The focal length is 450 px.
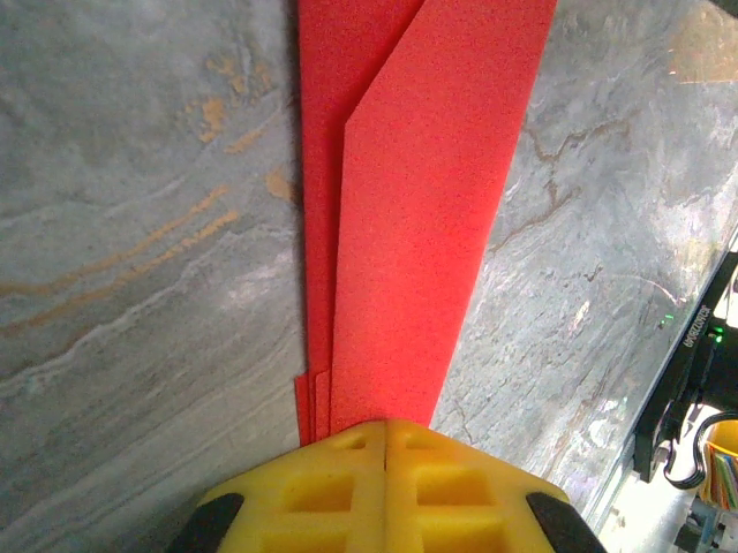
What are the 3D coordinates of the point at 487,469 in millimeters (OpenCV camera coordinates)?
(17, 30, 69)

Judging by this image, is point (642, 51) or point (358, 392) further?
point (642, 51)

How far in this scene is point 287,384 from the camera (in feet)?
0.243

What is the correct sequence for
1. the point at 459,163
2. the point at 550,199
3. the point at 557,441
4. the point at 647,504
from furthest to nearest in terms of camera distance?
1. the point at 647,504
2. the point at 557,441
3. the point at 550,199
4. the point at 459,163

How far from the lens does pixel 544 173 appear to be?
11.7 cm

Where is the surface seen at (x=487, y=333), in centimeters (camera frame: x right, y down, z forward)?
(2.9, 1.5, 11.7)

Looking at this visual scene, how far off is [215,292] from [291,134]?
0.95 inches

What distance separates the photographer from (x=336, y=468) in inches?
2.80

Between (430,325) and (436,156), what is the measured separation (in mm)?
34

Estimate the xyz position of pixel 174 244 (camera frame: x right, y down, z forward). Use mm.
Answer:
(-25, -4, 56)

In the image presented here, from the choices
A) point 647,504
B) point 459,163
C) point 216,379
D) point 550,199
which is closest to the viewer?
point 216,379

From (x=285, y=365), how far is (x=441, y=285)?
0.120 ft

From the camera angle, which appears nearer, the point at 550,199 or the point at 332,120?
the point at 332,120

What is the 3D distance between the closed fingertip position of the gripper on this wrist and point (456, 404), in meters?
0.029

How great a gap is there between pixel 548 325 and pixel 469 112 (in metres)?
0.083

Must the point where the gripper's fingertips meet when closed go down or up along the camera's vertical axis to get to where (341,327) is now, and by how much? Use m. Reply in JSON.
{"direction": "up", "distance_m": 0.027}

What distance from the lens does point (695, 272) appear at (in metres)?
0.295

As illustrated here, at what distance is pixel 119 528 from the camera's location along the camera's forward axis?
60 millimetres

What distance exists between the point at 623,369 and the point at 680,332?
125 millimetres

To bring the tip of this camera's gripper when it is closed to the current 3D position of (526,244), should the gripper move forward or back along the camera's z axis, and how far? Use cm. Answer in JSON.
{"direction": "forward", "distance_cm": 2.7}

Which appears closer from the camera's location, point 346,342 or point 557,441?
point 346,342

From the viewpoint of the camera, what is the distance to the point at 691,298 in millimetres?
307

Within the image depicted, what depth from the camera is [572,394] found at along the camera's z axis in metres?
0.178

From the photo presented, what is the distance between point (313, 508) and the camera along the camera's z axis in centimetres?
7.2

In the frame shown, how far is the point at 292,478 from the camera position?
2.74 inches

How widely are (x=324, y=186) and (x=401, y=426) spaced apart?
0.048 meters

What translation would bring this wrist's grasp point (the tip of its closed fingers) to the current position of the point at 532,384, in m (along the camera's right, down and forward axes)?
(0.050, 0.000, 0.053)
